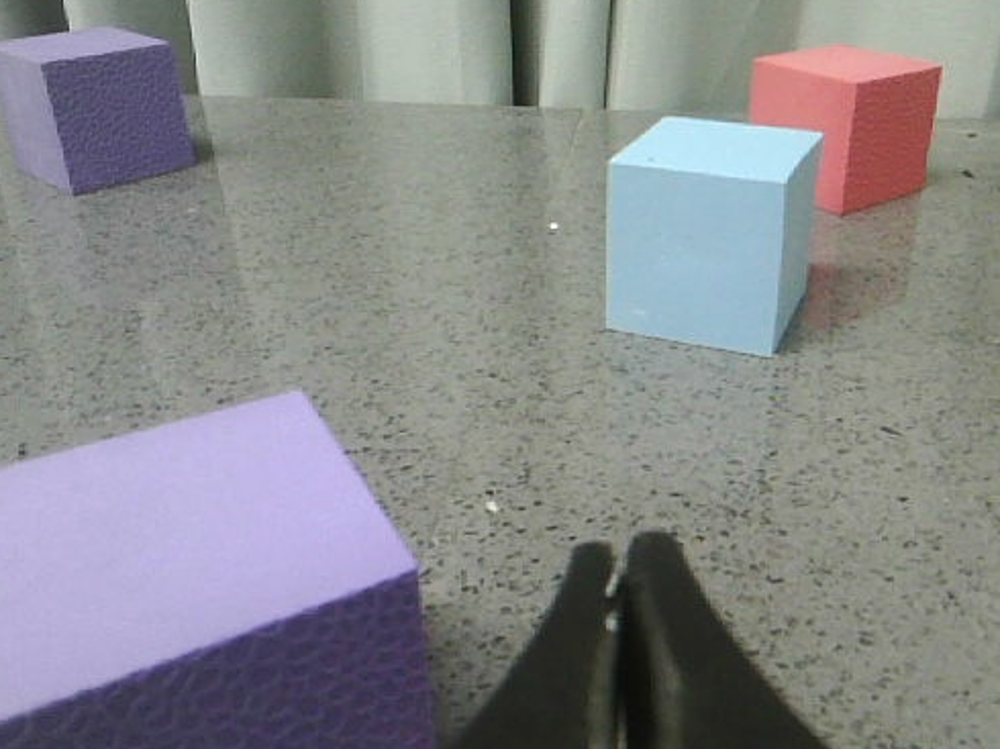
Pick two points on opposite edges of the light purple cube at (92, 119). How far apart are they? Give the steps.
Real size ≈ 7.7 cm
Edges: (76, 31), (106, 187)
Size in the image = sqrt((106 - 76)^2 + (187 - 31)^2) = 159 px
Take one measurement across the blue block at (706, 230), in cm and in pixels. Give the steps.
Real size ≈ 8.0 cm
Edges: (695, 341), (718, 122)
Size in the image = sqrt((718 - 695)^2 + (341 - 122)^2) = 220 px
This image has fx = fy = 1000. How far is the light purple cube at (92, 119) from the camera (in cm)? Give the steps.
Depth = focal length * real size / size in the image = 1000 * 7.7 / 159 = 48.4 cm
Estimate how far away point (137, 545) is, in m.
0.15
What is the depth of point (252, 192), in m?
0.47
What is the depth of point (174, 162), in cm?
49.1
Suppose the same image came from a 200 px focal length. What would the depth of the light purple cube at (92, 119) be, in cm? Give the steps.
Depth = focal length * real size / size in the image = 200 * 7.7 / 159 = 9.7 cm
